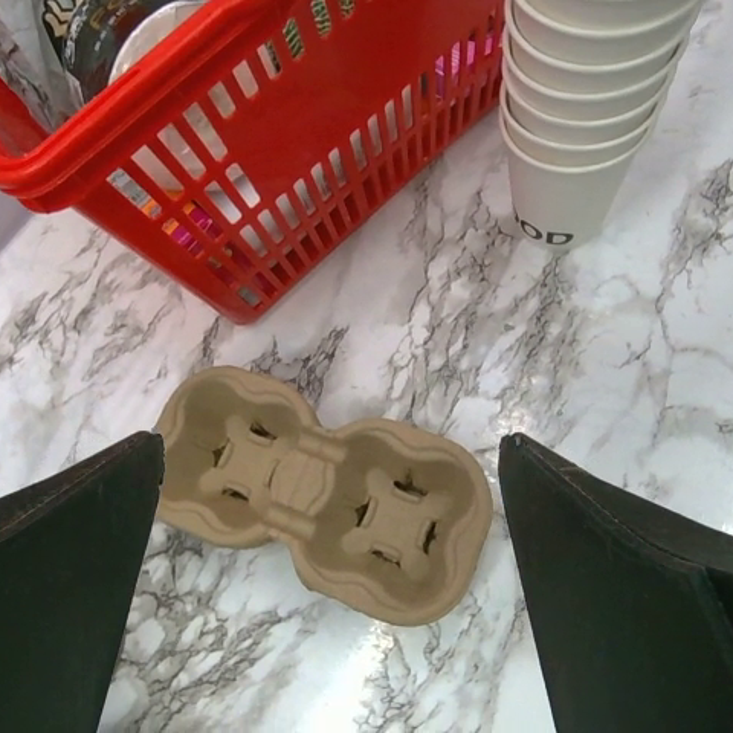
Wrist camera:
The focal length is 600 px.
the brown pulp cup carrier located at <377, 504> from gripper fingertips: 24.0cm.
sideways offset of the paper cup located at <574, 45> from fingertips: Right 10.5cm.
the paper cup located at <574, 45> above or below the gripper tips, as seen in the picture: Above.
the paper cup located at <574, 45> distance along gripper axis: 20.1cm.
